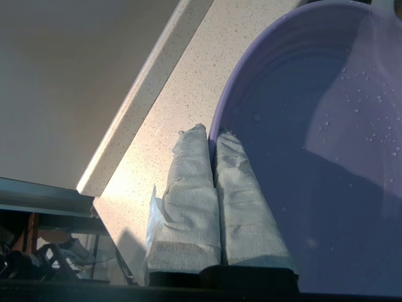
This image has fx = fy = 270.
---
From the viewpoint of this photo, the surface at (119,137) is 44.9 cm away.
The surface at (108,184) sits 46.8 cm from the camera.
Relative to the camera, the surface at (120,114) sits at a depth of 43.9 cm.
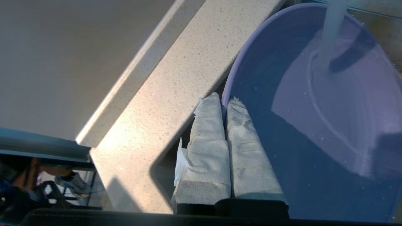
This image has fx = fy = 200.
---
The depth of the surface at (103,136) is 43.4 cm.
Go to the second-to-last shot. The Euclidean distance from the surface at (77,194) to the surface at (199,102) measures 27.6 cm.
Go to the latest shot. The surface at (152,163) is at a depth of 35.9 cm.
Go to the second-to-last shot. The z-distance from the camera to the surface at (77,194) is 47.2 cm.
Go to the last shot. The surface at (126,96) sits 42.0 cm from the camera.
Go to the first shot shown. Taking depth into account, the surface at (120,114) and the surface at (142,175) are 10.8 cm apart.
